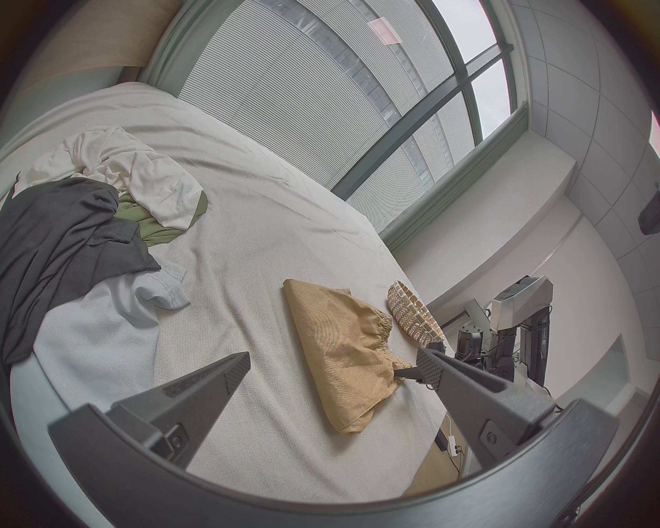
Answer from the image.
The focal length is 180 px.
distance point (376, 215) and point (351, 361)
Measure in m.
1.68 meters
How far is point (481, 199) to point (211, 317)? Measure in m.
2.44 meters
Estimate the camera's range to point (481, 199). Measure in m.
1.55 meters
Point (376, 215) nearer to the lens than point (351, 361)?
No
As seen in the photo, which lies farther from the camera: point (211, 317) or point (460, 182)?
Point (460, 182)
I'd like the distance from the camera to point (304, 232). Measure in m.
0.52 meters
